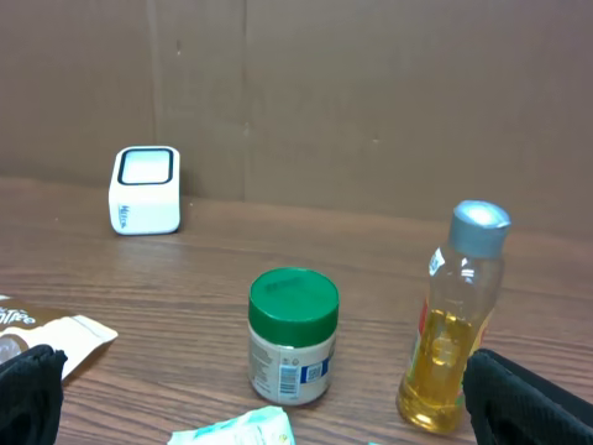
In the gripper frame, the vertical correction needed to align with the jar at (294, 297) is 0.10 metres down.
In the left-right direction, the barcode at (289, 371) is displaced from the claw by 0.01 metres to the right.
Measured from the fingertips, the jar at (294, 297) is 0.19 metres away.
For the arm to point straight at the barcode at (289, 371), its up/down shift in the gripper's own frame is 0.14 metres down.
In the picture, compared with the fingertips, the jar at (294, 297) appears higher.
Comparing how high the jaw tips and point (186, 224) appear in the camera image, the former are lower.
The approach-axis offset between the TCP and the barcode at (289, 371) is 0.14 metres.
